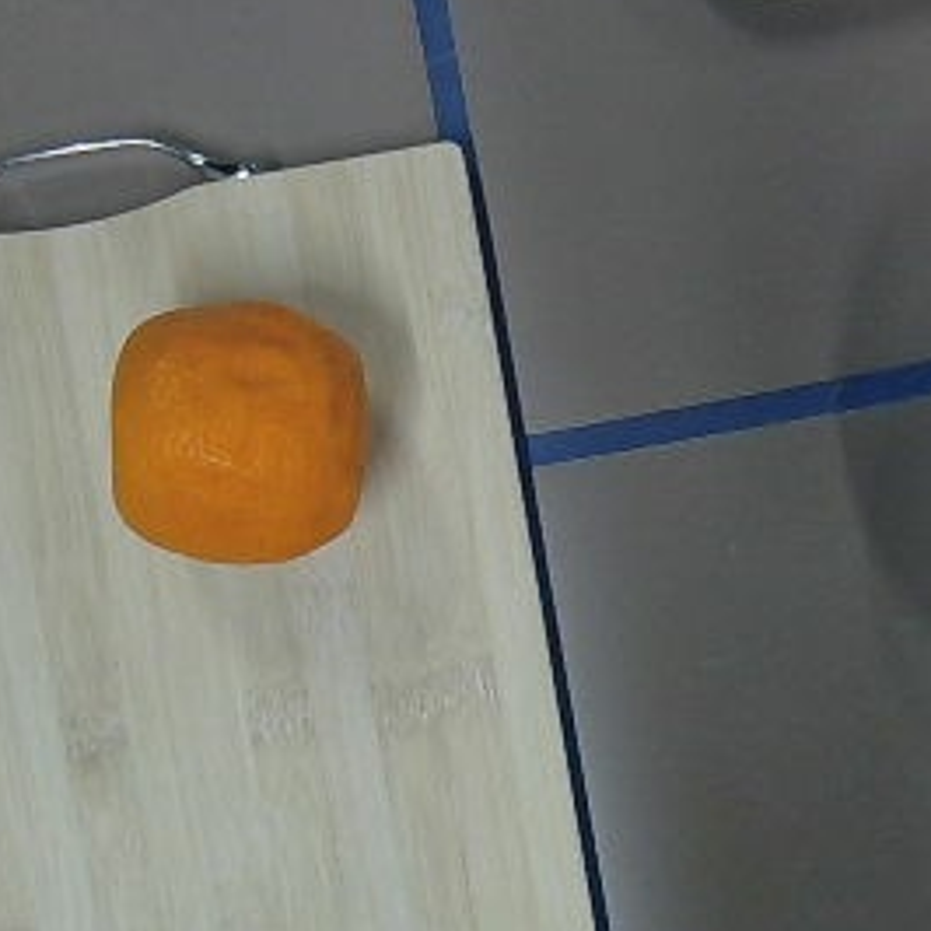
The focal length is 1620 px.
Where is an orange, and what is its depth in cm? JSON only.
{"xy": [239, 400], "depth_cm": 41.7}
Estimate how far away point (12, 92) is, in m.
0.49
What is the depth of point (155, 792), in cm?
49.7
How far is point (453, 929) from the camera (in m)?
0.50
